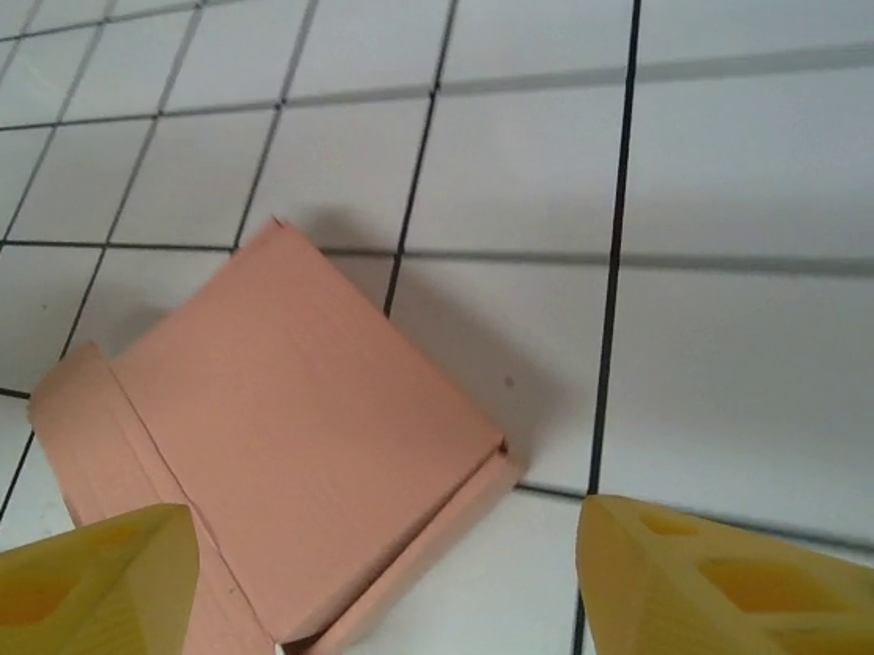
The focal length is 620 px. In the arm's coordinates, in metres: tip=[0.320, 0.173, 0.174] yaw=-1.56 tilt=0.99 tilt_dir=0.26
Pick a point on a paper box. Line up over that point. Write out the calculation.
Paper box: at (330, 462)
Where the gripper would land: (541, 589)
Gap right in the image ≈ -0.062 m
Gap up in the image ≈ 0.042 m
Image right, in the arm's axes = (cos(yaw), sin(yaw)) = (cos(-1.56), sin(-1.56)) = (0.011, -1.000)
Image up, in the arm's axes = (-sin(yaw), cos(yaw)) = (1.000, 0.011)
Move = gap right * image right + gap up * image up = -0.062 * (0.011, -1.000) + 0.042 * (1.000, 0.011) = (0.041, 0.062) m
New position = tip + move = (0.320, 0.173) + (0.041, 0.062) = (0.361, 0.235) m
Distance to move = sqrt(0.041^2 + 0.062^2) = 0.074 m
Lined up to begin with (within 0.02 m)? 0.074 >= 0.02, so no
